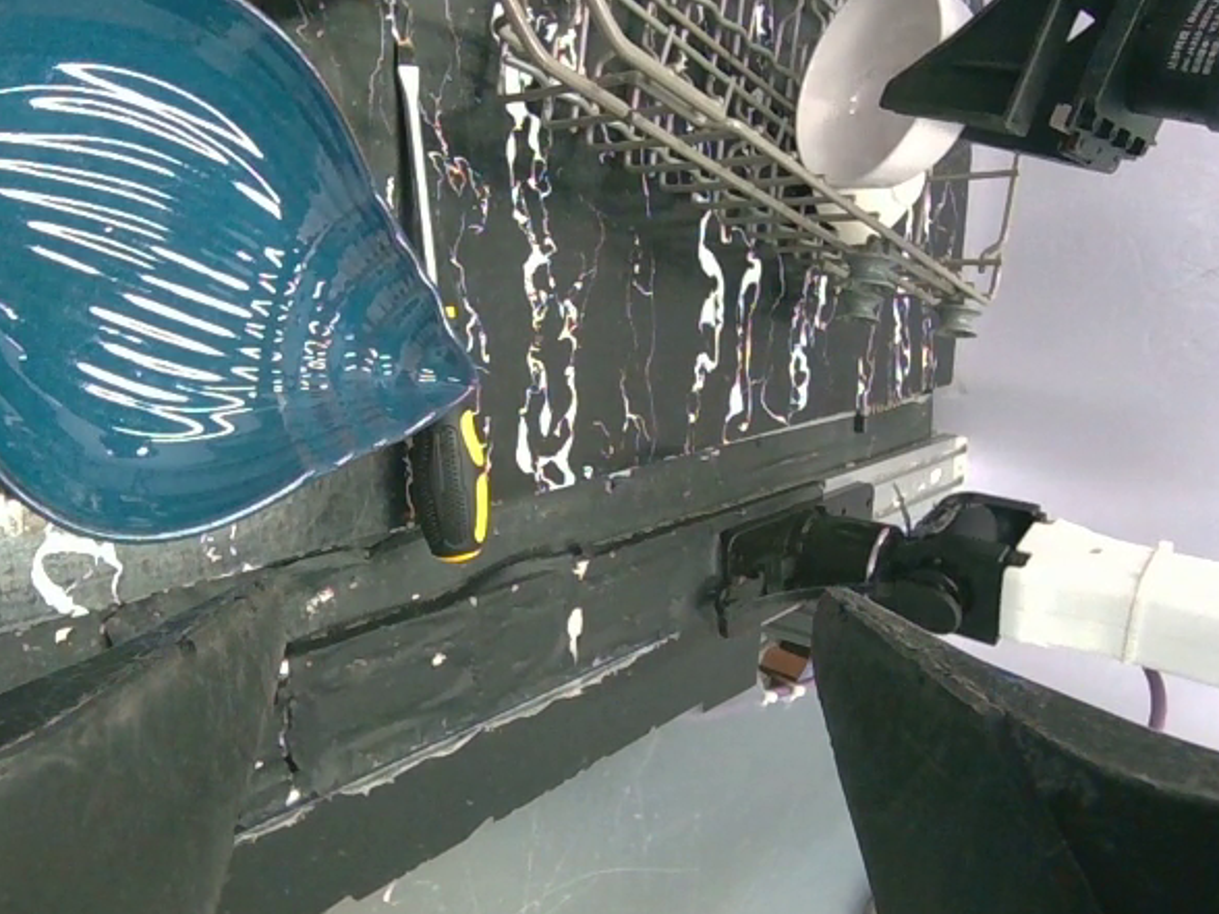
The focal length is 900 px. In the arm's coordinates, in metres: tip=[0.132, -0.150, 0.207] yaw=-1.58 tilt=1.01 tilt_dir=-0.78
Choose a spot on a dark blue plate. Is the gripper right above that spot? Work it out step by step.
Dark blue plate: at (46, 164)
Where the gripper would land: (118, 465)
Offset right in the image ~ -0.008 m
Offset up in the image ~ 0.084 m
Image right, in the arm's axes = (cos(yaw), sin(yaw)) = (cos(-1.58), sin(-1.58)) = (-0.009, -1.000)
Image up, in the arm's axes = (-sin(yaw), cos(yaw)) = (1.000, -0.009)
Move = offset right * image right + offset up * image up = -0.008 * (-0.009, -1.000) + 0.084 * (1.000, -0.009) = (0.084, 0.007) m
New position = tip + move = (0.132, -0.150) + (0.084, 0.007) = (0.216, -0.143) m
Distance to move = sqrt(0.084**2 + 0.007**2) = 0.084 m
Lined up (within 0.02 m)? 0.084 >= 0.02, so no
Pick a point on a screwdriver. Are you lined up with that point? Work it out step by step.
Screwdriver: at (448, 459)
Where the gripper would land: (118, 465)
Offset right in the image ~ 0.124 m
Offset up in the image ~ -0.015 m
Image right, in the arm's axes = (cos(yaw), sin(yaw)) = (cos(-1.58), sin(-1.58)) = (-0.009, -1.000)
Image up, in the arm's axes = (-sin(yaw), cos(yaw)) = (1.000, -0.009)
Move = offset right * image right + offset up * image up = 0.124 * (-0.009, -1.000) + (-0.015) * (1.000, -0.009) = (-0.016, -0.124) m
New position = tip + move = (0.132, -0.150) + (-0.016, -0.124) = (0.116, -0.274) m
Distance to move = sqrt((-0.016)**2 + (-0.124)**2) = 0.125 m
Lined up (within 0.02 m)? 0.125 >= 0.02, so no
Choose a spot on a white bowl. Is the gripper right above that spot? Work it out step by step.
White bowl: at (869, 148)
Where the gripper would land: (118, 465)
Offset right in the image ~ 0.362 m
Offset up in the image ~ 0.122 m
Image right, in the arm's axes = (cos(yaw), sin(yaw)) = (cos(-1.58), sin(-1.58)) = (-0.009, -1.000)
Image up, in the arm's axes = (-sin(yaw), cos(yaw)) = (1.000, -0.009)
Move = offset right * image right + offset up * image up = 0.362 * (-0.009, -1.000) + 0.122 * (1.000, -0.009) = (0.119, -0.363) m
New position = tip + move = (0.132, -0.150) + (0.119, -0.363) = (0.251, -0.513) m
Distance to move = sqrt(0.119**2 + (-0.363)**2) = 0.382 m
Lined up (within 0.02 m)? 0.382 >= 0.02, so no
